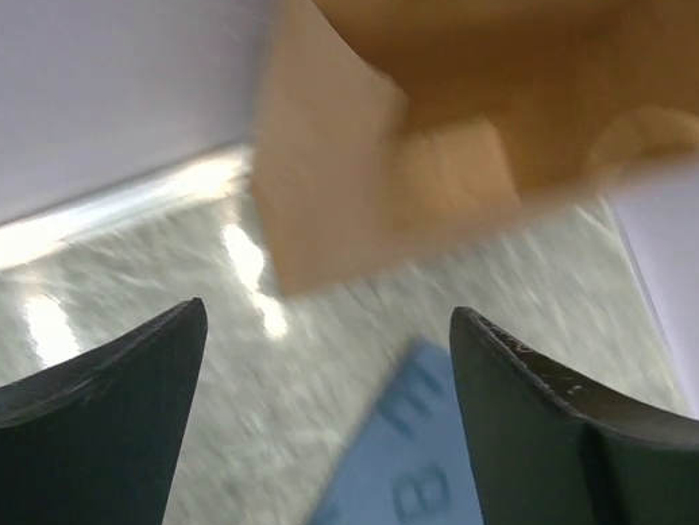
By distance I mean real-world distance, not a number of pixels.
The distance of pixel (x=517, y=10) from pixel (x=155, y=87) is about 214 millimetres.
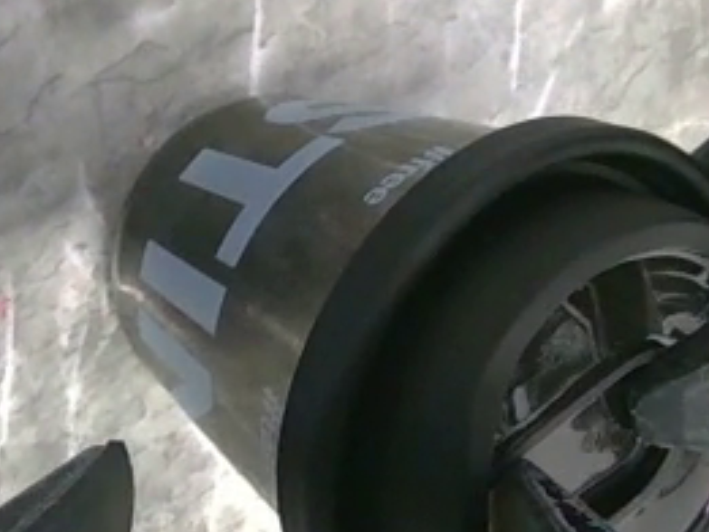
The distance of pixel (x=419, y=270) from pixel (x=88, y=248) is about 97 millimetres.
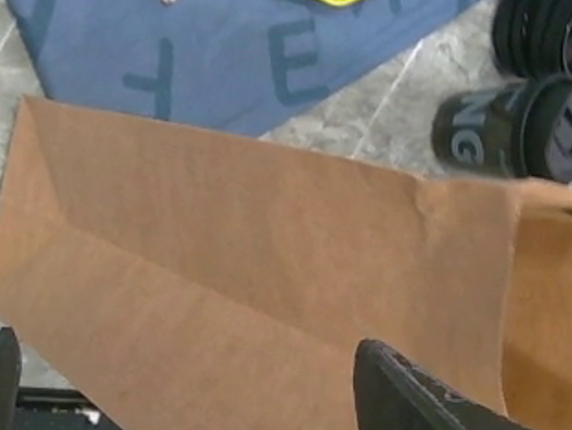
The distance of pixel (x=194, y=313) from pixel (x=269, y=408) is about 57 millimetres.
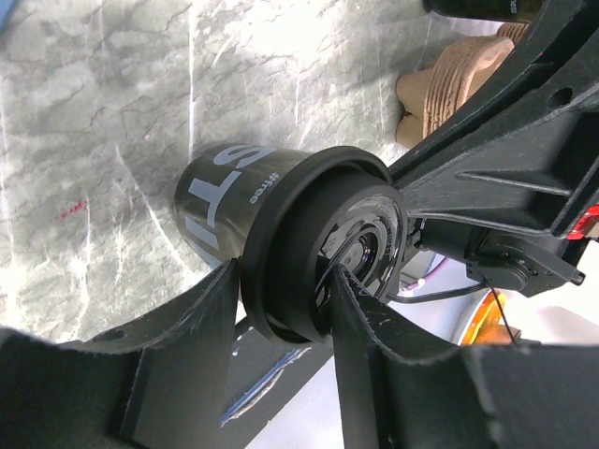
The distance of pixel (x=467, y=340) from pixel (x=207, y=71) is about 665 millimetres.
